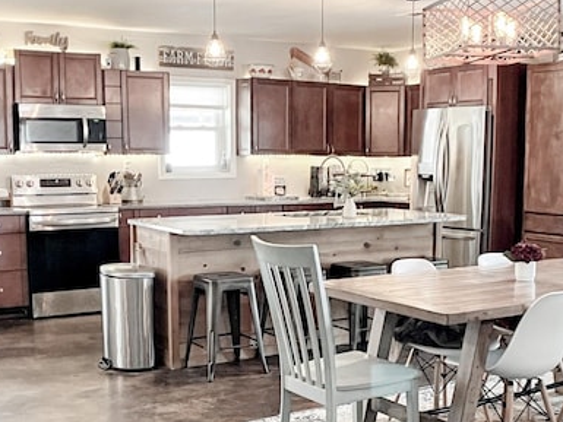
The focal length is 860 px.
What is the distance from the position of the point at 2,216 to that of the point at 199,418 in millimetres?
3465

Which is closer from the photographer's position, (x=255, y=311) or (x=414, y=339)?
(x=414, y=339)

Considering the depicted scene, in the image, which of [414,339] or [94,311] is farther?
[94,311]

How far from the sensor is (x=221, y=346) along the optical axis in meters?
5.74

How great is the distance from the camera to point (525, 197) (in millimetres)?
7440

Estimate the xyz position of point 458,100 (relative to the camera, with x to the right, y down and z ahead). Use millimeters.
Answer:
(1596, -999, 7742)

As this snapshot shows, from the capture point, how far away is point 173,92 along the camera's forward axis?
858 cm

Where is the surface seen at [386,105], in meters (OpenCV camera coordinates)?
(1.12, -1.11, 9.11)

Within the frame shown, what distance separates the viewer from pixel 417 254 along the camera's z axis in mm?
6495

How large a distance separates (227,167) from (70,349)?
3.23m

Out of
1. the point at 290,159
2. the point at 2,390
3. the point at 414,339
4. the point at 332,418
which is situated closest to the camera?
the point at 332,418

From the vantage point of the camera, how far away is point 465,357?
3.55 metres

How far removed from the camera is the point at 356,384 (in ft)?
11.3

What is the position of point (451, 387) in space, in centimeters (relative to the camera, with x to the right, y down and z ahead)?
(103, 107, 511)

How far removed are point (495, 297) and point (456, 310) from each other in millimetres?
412

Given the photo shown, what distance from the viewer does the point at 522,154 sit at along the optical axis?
7605 millimetres

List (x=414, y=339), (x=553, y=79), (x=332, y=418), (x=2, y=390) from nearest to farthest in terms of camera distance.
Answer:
1. (x=332, y=418)
2. (x=414, y=339)
3. (x=2, y=390)
4. (x=553, y=79)

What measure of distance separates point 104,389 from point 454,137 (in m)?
4.05

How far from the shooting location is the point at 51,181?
7.50m

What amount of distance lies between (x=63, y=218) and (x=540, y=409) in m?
4.42

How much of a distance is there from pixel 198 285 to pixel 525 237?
3.44m

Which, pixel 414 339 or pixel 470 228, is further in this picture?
pixel 470 228

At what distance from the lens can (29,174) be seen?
7.75m
